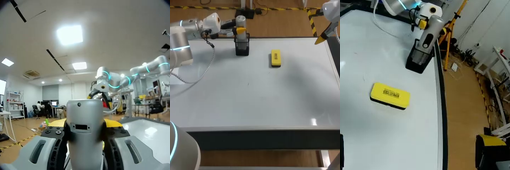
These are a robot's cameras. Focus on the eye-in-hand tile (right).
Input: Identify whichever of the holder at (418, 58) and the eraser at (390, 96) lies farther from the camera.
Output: The holder
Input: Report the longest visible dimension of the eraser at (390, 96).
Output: 117 mm
